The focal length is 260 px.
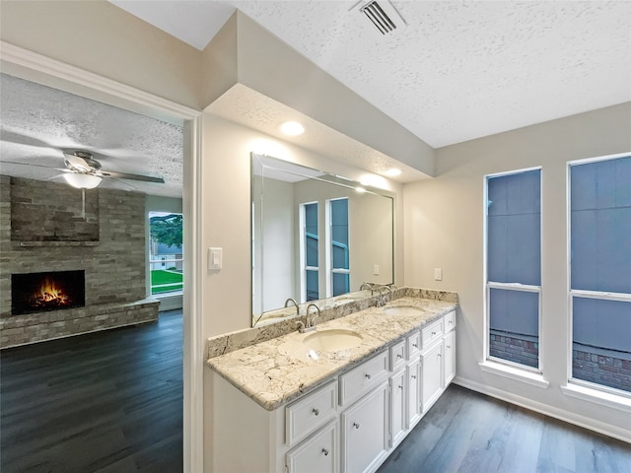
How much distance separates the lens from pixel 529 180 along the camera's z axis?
2.53 metres

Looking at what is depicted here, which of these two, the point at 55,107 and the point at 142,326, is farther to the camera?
the point at 142,326

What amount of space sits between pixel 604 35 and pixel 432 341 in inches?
89.5

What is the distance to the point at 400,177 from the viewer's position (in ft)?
9.75

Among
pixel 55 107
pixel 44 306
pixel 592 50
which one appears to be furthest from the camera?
pixel 44 306

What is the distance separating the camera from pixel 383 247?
297 cm

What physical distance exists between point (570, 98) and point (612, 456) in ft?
8.55

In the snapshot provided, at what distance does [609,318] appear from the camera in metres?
2.17

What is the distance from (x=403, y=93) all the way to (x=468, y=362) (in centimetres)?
269

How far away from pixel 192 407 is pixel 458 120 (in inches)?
115

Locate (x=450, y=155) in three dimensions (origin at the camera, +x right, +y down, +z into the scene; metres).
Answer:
(1.50, -0.91, 2.88)

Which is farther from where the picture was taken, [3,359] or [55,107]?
[3,359]

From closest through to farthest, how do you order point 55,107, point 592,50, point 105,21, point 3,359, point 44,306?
point 105,21
point 592,50
point 55,107
point 3,359
point 44,306

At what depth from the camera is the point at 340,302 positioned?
239cm

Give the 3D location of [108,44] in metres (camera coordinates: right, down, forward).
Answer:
(-0.92, -0.86, 1.16)

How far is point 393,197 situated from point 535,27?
1892mm

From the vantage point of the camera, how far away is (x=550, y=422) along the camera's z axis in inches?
86.1

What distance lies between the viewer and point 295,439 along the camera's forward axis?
116 cm

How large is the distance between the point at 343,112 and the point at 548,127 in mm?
1975

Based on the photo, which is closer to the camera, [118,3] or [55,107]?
[118,3]

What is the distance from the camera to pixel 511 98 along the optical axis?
196 cm

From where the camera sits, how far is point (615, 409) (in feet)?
6.58

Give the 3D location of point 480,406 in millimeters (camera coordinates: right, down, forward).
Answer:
(1531, 1576, 2402)
